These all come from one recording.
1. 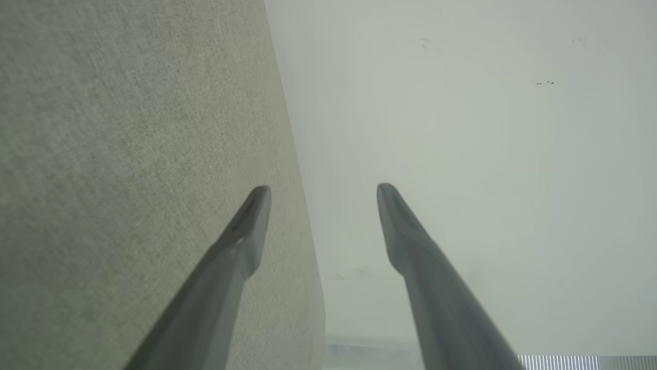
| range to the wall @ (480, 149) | 24.4in |
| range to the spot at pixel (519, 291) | 34.0in |
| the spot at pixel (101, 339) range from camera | 4.9in |
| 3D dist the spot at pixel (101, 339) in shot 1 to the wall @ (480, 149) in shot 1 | 27.4in |
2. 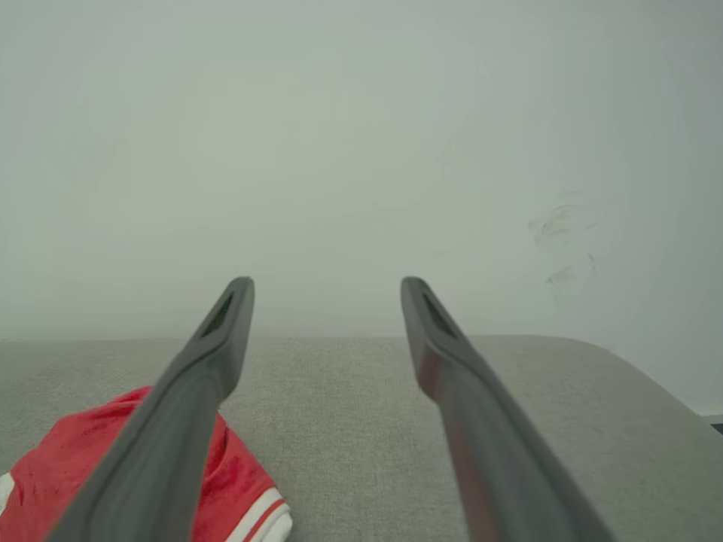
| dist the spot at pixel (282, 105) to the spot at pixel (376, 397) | 17.8in |
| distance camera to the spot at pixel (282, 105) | 22.0in |
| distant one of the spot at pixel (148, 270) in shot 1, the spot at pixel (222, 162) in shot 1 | the spot at pixel (222, 162) in shot 1 |
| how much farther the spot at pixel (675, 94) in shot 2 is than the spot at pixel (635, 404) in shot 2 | 7.8in |
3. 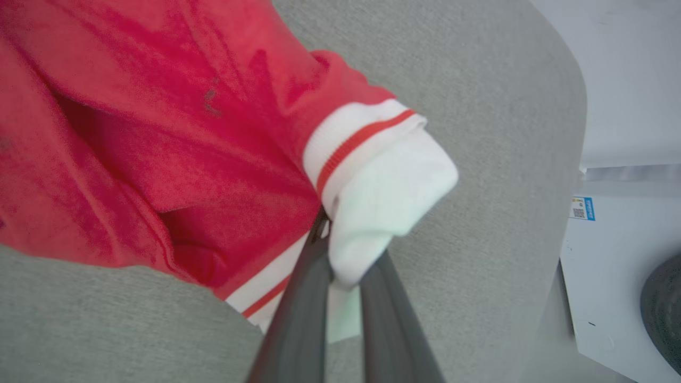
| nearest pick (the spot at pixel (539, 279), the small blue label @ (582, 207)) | the spot at pixel (539, 279) |
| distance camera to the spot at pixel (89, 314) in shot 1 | 4.7in |
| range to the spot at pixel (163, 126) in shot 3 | 4.4in |
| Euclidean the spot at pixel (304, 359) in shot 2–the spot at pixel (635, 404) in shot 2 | 13.5in |
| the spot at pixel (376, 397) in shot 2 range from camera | 14.4in |
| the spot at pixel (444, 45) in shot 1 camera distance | 20.1in |
